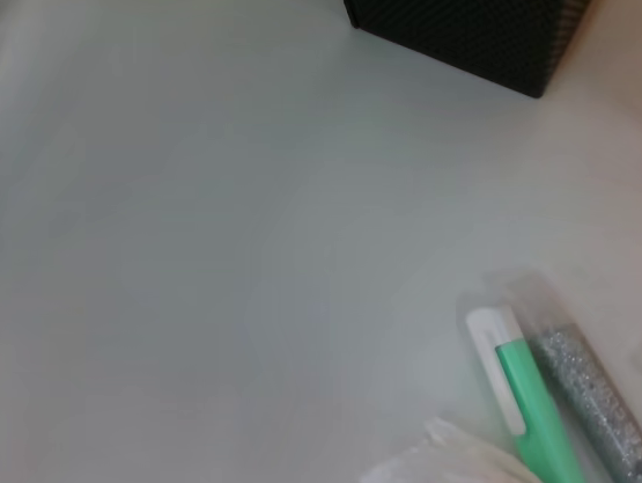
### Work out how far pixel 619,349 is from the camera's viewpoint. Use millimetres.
Roughly 209 mm from the viewpoint.

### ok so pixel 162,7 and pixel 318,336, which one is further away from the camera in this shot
Pixel 162,7 is the more distant one.

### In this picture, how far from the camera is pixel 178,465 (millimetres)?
About 227 mm from the camera.

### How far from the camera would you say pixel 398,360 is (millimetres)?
221 mm from the camera.

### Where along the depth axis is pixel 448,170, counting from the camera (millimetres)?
It's 231 mm away.

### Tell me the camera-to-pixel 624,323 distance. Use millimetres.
Pixel 624,323 sits about 210 mm away.

